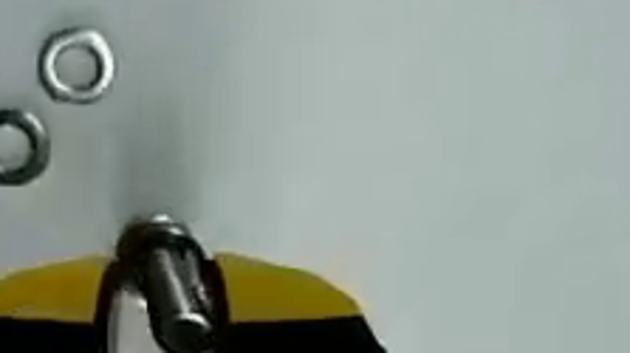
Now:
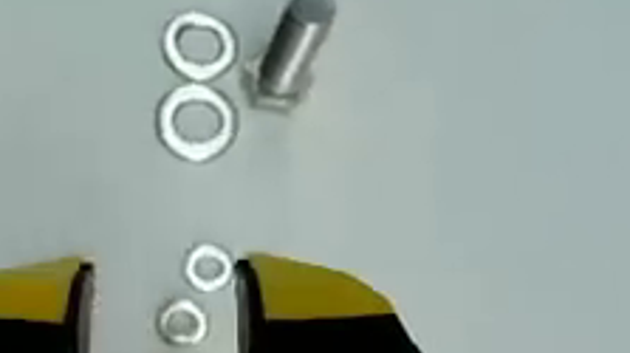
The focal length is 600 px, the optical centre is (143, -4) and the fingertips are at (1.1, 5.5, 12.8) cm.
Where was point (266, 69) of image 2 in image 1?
out of view
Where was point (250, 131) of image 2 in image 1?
out of view
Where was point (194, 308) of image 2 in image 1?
[39, 124]
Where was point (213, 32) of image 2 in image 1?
out of view
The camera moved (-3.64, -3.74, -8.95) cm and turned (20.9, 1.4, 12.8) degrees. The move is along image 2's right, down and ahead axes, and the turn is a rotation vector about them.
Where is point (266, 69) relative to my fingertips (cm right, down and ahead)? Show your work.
In image 1: out of view, so can't triangulate
Depth by eye ≈ 25.4 cm
Right of the camera ≈ 5.4 cm
Down from the camera ≈ 3.1 cm
Offset = (right, down, depth) - fingertips = (5.4, 3.1, 25.4) - (1.1, 5.5, 12.8) = (4.3, -2.4, 12.6) cm
Is that point where the fingertips would close? no
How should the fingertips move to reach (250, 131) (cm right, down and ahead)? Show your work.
In image 1: out of view, so can't triangulate
Depth by eye ≈ 26.2 cm
Right of the camera ≈ 4.8 cm
Down from the camera ≈ 6.1 cm
Offset = (right, down, depth) - fingertips = (4.8, 6.1, 26.2) - (1.1, 5.5, 12.8) = (3.7, 0.6, 13.4) cm
Is that point where the fingertips would close? no
